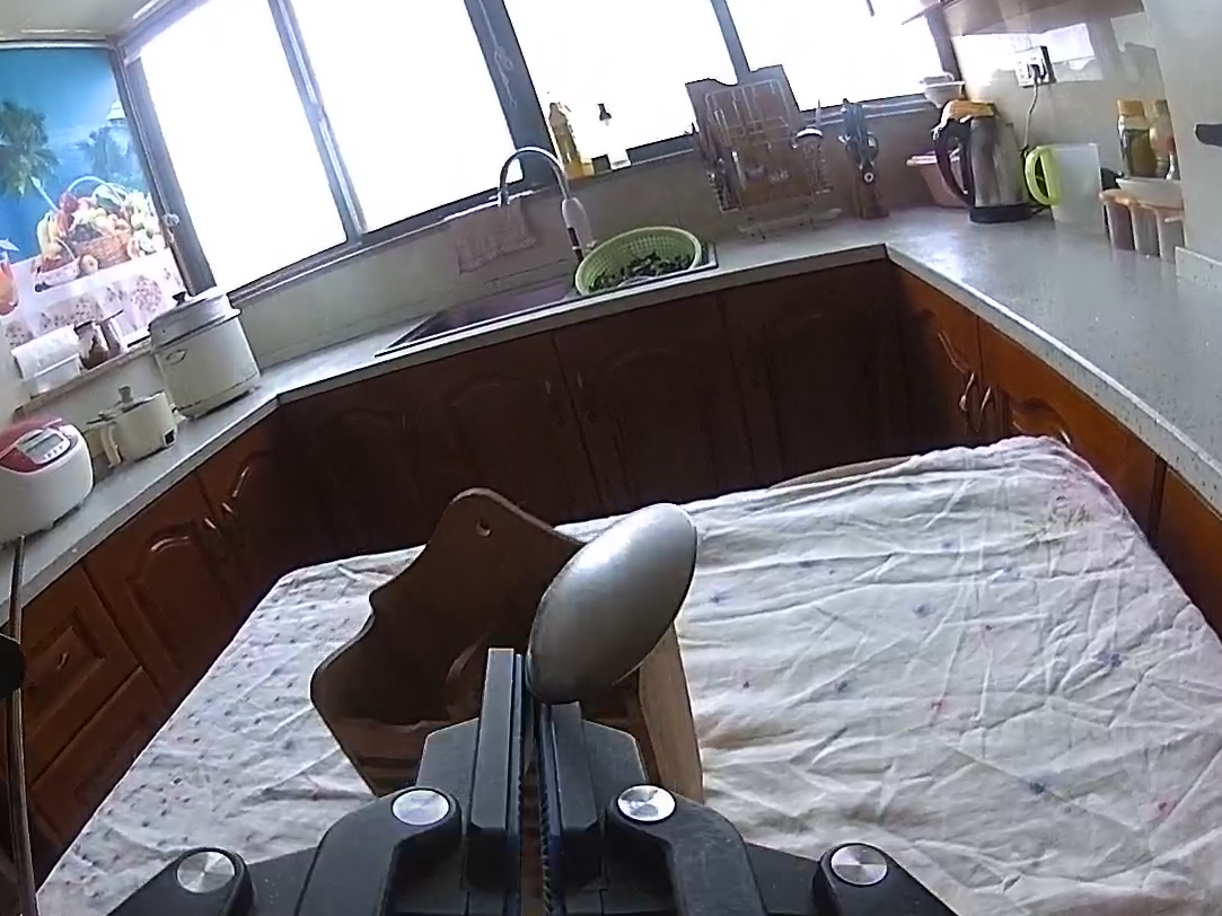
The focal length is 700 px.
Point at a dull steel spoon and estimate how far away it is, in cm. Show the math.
Pixel: (615, 606)
Endpoints: (536, 697), (684, 513)
Size in the image = sqrt((684 - 536)^2 + (697 - 513)^2) = 236 px
Actual size: about 3.8 cm
Depth = focal length * actual size / size in the image = 700 * 3.8 / 236 = 11.3 cm
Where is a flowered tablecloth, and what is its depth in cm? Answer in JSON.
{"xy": [956, 685], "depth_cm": 31.8}
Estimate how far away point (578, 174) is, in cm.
174.5
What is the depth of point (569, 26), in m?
1.742
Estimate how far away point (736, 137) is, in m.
1.472
